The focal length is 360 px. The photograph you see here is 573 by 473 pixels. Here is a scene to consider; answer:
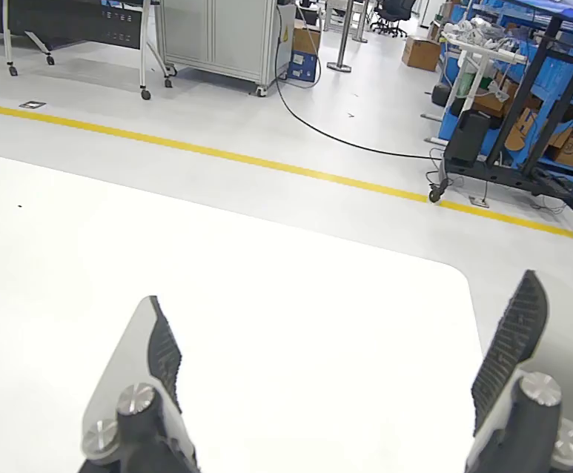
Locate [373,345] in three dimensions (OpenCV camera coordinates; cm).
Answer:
(9.3, 11.2, 35.3)

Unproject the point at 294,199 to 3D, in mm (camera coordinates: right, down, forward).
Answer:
(60, -204, 1916)

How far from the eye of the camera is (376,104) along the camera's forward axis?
3349mm

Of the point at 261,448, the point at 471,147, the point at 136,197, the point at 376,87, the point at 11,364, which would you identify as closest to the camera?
the point at 261,448

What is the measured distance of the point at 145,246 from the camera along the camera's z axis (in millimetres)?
432

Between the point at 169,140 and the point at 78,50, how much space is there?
2.083m

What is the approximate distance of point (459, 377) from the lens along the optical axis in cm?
33.2

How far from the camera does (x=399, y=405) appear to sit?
0.304 meters

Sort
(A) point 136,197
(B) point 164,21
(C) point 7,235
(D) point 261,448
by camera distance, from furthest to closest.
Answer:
(B) point 164,21 → (A) point 136,197 → (C) point 7,235 → (D) point 261,448

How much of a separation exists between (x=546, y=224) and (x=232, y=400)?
7.505 feet

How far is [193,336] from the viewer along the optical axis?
341mm

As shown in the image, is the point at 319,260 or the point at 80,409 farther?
the point at 319,260

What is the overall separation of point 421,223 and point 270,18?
2.056m

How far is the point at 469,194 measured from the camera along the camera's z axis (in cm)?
212.6

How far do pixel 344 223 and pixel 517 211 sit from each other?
1.117m

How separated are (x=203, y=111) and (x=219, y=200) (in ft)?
3.829

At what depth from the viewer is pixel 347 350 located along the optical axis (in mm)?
347

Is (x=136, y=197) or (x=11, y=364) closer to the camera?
(x=11, y=364)

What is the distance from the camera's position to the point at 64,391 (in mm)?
287

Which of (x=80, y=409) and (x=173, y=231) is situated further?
(x=173, y=231)

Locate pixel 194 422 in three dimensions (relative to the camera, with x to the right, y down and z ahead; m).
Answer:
(-0.074, 0.150, 0.277)

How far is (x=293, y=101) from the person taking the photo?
10.267ft

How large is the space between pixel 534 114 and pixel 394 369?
2488mm
